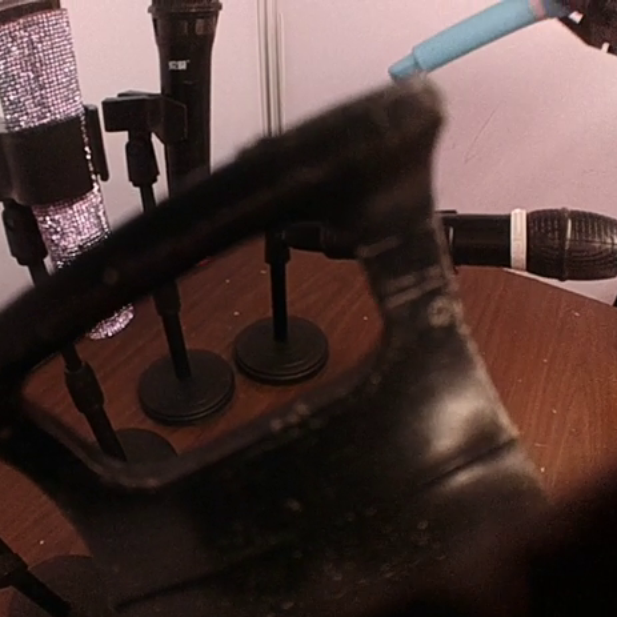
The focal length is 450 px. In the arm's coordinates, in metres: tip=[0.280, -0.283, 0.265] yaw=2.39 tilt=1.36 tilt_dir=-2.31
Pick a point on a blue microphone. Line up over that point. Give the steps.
Blue microphone: pixel (504, 19)
Spot straight below the gripper: below the picture
Gap right in the picture ≈ 0.194 m
Gap up in the picture ≈ 0.369 m
Picture right, in the arm's axes = (cos(yaw), sin(yaw)) = (cos(2.39), sin(2.39)) = (-0.731, 0.683)
Picture up, in the arm's axes = (-sin(yaw), cos(yaw)) = (-0.683, -0.731)
Move = gap right · picture right + gap up · picture up = 0.194 · (-0.731, 0.683) + 0.369 · (-0.683, -0.731) = (-0.394, -0.137) m
New position = tip + move = (0.280, -0.283) + (-0.394, -0.137) = (-0.114, -0.420) m
Distance to move = √((-0.394)² + (-0.137)²) = 0.417 m
Lined up before moving (within 0.02 m)? 0.417 ≥ 0.02, so no
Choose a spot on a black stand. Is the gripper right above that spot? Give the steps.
Black stand: pixel (281, 349)
Spot straight below the gripper: below the picture
Gap right in the picture ≈ -0.024 m
Gap up in the picture ≈ 0.360 m
Picture right, in the arm's axes = (cos(yaw), sin(yaw)) = (cos(2.39), sin(2.39)) = (-0.731, 0.683)
Picture up, in the arm's axes = (-sin(yaw), cos(yaw)) = (-0.683, -0.731)
Move = gap right · picture right + gap up · picture up = -0.024 · (-0.731, 0.683) + 0.360 · (-0.683, -0.731) = (-0.228, -0.280) m
New position = tip + move = (0.280, -0.283) + (-0.228, -0.280) = (0.052, -0.563) m
Distance to move = √((-0.228)² + (-0.280)²) = 0.361 m
Lined up (within 0.02 m)? 0.361 ≥ 0.02, so no
